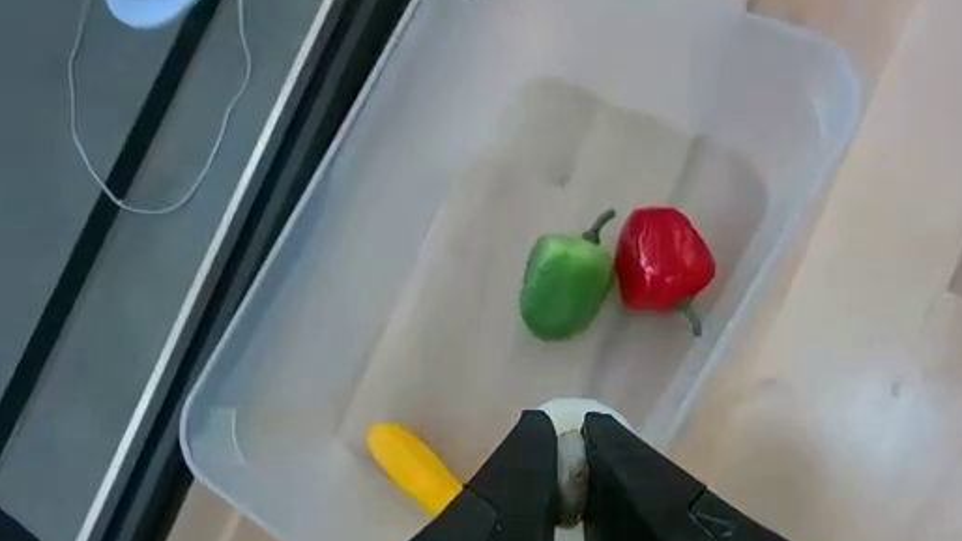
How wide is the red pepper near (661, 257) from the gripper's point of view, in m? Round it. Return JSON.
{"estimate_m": 0.03}

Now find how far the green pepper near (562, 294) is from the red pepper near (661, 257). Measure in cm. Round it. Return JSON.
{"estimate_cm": 3}

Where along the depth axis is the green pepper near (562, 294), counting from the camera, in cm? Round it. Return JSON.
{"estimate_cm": 20}

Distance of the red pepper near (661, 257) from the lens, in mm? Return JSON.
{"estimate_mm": 191}

